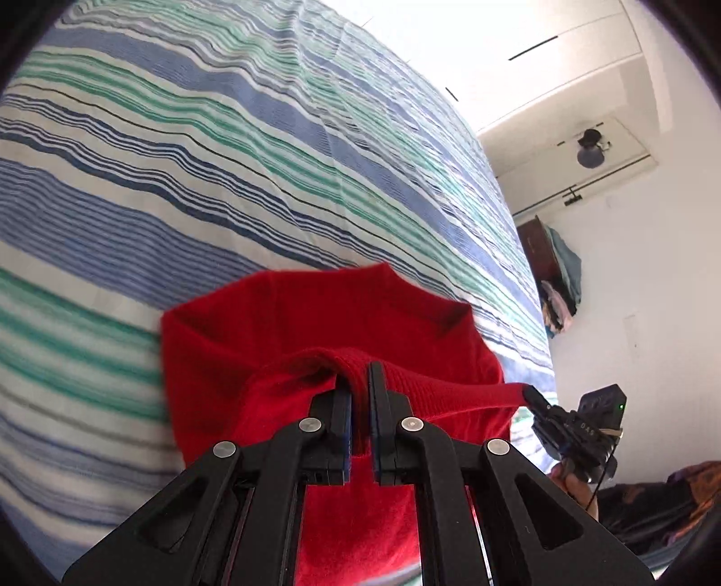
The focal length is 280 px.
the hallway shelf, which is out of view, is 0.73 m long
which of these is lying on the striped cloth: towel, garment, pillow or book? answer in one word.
garment

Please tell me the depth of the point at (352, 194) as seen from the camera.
Roughly 30.1 cm.

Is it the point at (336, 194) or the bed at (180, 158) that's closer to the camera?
The bed at (180, 158).

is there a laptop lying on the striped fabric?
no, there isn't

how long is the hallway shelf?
0.73 m

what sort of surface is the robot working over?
a bed with a striped cover

